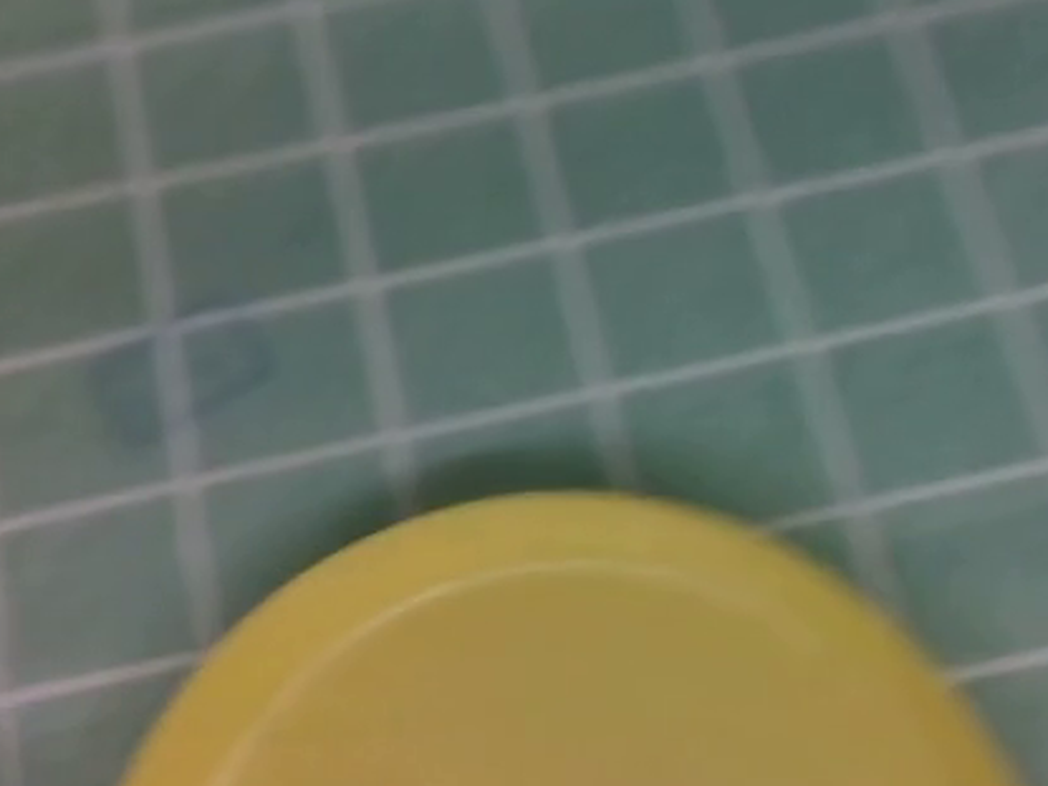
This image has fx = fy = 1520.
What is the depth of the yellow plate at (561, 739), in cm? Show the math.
True size ≈ 17.6 cm
Opposite edges: (162, 716), (973, 716)
Size in pixels = 973 − 162 = 811 px
Distance = focal length × true size / size in pixels = 1520 × 17.6 / 811 = 33.0 cm
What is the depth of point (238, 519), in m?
0.37
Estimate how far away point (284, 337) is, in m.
0.39
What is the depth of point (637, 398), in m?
0.38
